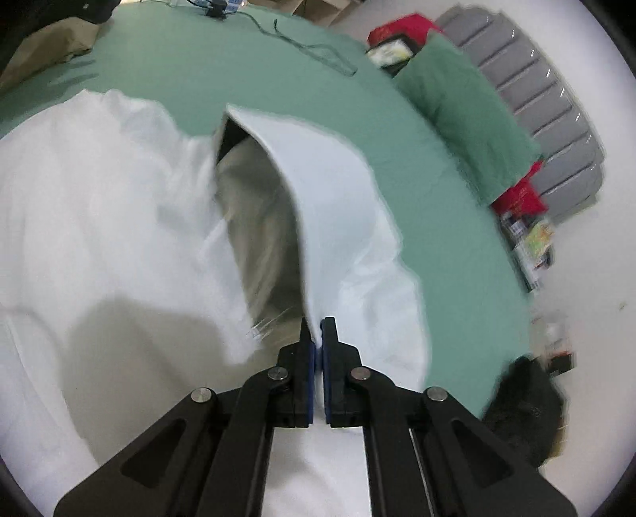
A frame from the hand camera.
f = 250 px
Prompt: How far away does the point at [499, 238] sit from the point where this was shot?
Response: Maybe 28.3 inches.

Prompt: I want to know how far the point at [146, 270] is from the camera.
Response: About 4.5 inches.

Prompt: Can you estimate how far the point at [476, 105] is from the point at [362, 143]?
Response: 26.3 inches or so.

